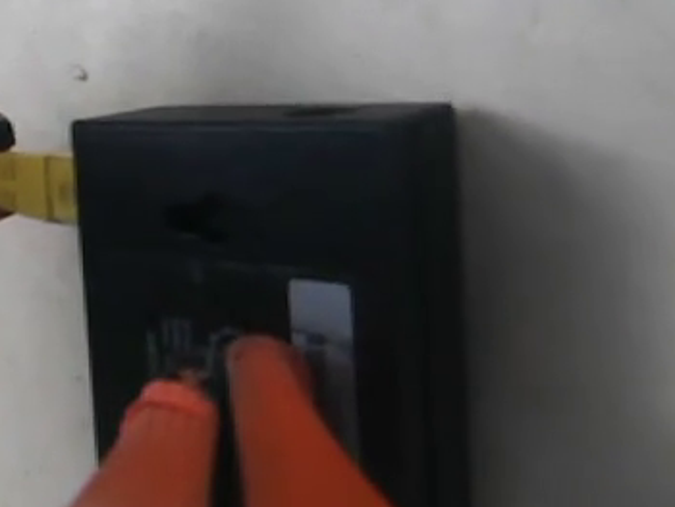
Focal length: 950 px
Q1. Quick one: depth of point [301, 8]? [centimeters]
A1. Close to 15.1 centimeters.

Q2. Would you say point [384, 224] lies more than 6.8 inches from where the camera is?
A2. No

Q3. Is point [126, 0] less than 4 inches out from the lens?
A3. No

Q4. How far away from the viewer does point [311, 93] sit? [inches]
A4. It's 6.0 inches away.

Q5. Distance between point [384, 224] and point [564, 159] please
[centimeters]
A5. Just about 3.0 centimeters.

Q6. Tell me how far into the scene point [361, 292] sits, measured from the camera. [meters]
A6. That's 0.118 meters.

